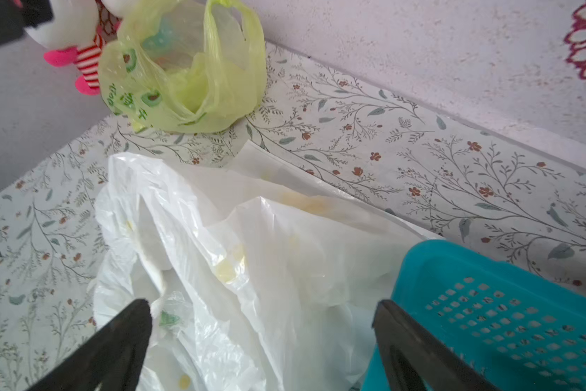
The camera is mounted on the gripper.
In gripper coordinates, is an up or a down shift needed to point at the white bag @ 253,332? down
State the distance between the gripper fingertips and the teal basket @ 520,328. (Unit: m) 0.257 m
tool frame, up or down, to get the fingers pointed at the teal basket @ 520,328 down
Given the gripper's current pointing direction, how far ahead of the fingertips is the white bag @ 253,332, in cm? 5.0 cm
